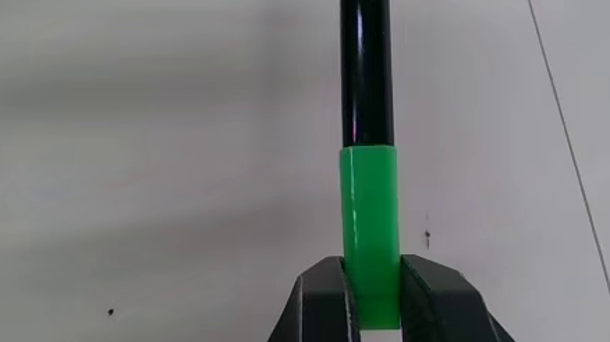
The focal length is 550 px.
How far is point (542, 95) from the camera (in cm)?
24.4
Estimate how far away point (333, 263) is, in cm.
9.9
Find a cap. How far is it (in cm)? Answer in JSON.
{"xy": [371, 224], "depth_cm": 9.7}
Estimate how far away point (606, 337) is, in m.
0.245
